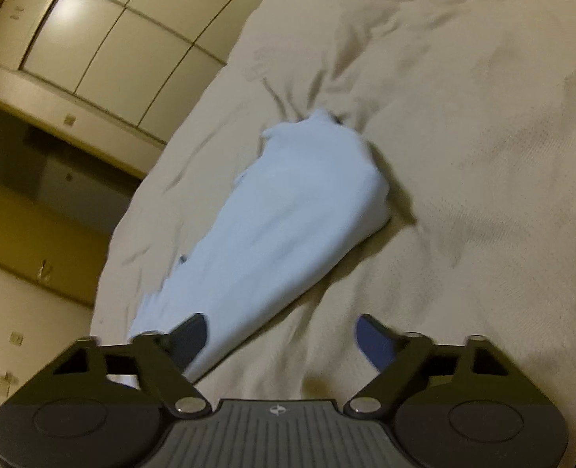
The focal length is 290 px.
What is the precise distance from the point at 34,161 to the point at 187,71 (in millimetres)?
2260

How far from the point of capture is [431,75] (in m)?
0.22

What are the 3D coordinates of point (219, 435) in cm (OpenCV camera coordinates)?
(-1.3, 3.9, 4.6)

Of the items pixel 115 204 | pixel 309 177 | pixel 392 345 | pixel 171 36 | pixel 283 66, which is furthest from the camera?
pixel 115 204

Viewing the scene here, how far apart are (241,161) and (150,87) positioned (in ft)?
6.78

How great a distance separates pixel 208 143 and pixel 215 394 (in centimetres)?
56.1

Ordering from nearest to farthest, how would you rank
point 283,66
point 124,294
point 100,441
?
point 100,441, point 283,66, point 124,294

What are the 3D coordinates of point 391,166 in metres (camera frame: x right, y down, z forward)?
(0.082, -0.054, 0.220)

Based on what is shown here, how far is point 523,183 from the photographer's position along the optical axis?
0.13 m

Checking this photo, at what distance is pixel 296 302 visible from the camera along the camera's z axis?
0.22m

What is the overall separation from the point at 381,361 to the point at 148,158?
2.53 metres

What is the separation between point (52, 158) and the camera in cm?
248.7

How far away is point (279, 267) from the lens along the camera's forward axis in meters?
0.23

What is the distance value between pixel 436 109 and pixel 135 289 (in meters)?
0.69

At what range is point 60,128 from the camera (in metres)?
1.77

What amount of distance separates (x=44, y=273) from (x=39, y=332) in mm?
477

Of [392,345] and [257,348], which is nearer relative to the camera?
[392,345]

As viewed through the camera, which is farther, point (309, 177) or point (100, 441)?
point (309, 177)

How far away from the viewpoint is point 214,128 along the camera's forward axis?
676 mm

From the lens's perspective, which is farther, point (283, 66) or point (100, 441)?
point (283, 66)

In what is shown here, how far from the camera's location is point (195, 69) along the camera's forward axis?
6.382ft

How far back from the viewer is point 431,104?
20.8 cm

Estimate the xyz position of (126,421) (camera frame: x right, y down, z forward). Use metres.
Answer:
(-0.032, 0.037, 0.044)
